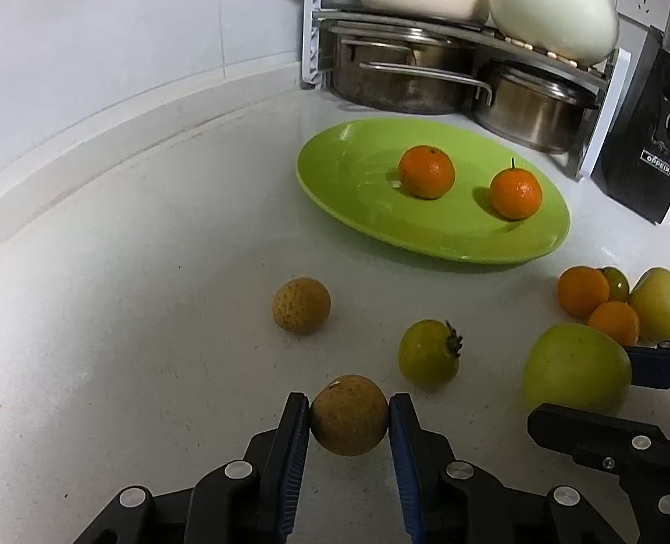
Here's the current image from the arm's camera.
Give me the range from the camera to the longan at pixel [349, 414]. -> Its depth is about 4.2 in.
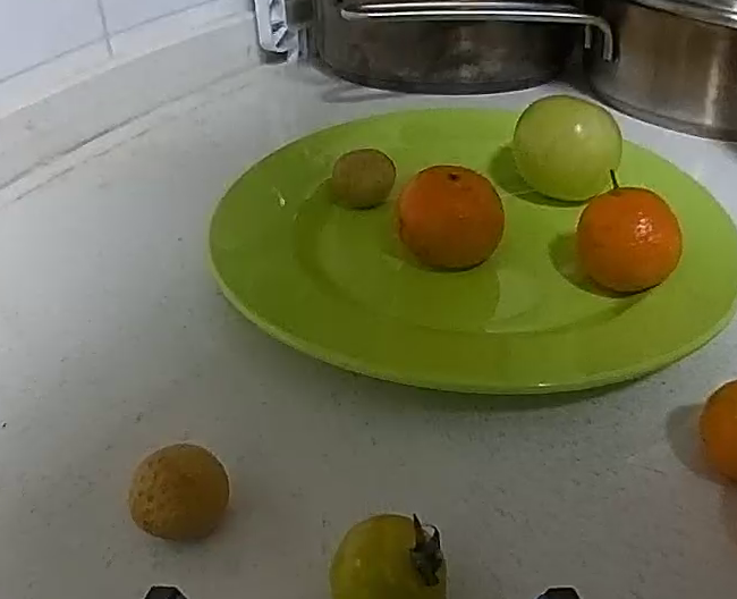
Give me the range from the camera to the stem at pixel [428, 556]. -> Its depth is about 5.8 in.
